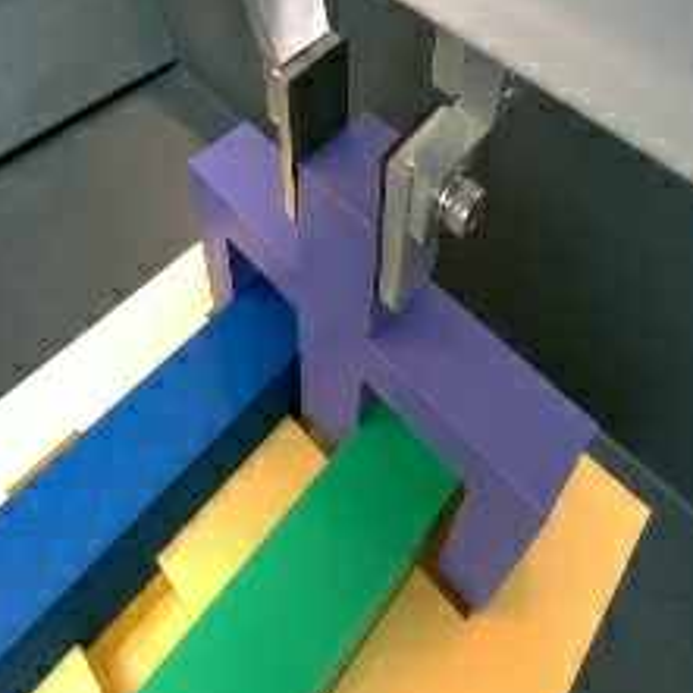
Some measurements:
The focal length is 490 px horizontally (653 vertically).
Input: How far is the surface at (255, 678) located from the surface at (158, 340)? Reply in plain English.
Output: I get 13.5 centimeters.
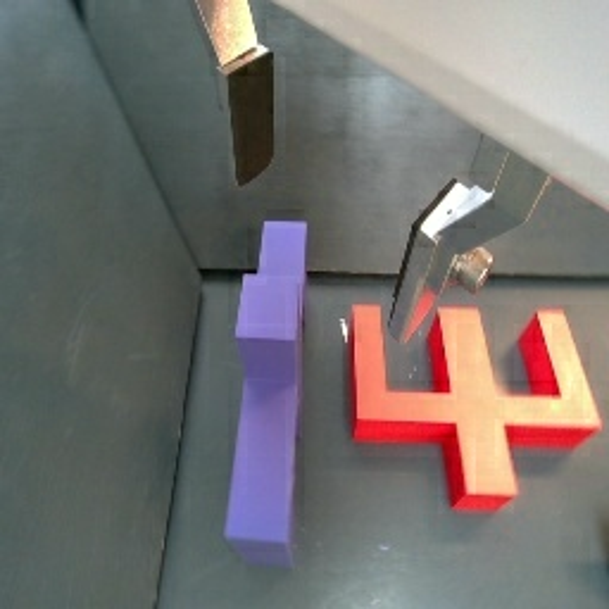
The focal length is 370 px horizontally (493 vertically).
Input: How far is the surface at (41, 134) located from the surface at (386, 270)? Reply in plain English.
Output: I get 26.3 centimeters.
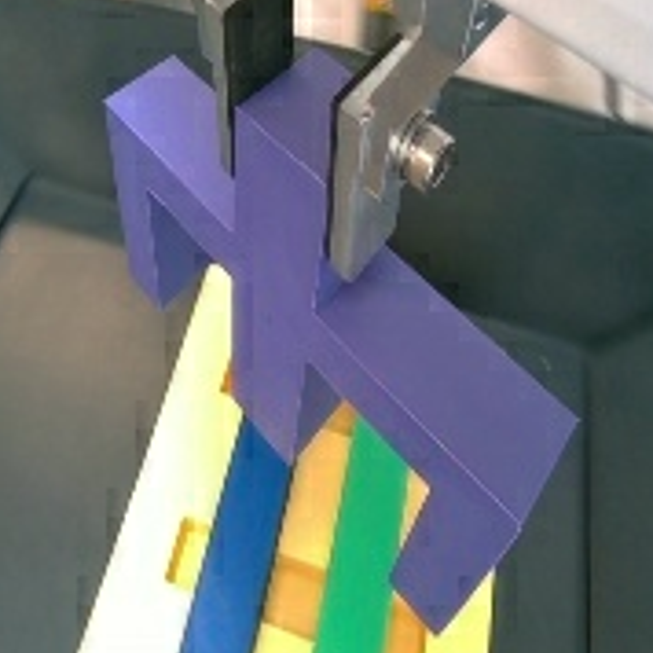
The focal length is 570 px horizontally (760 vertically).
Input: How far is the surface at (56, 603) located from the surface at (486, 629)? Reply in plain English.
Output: I get 28.2 centimeters.
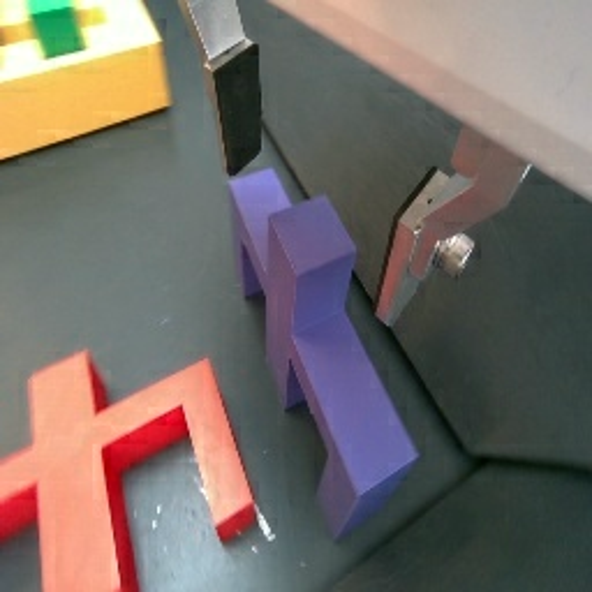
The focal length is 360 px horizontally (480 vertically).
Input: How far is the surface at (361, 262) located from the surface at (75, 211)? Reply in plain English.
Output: I get 24.0 centimeters.
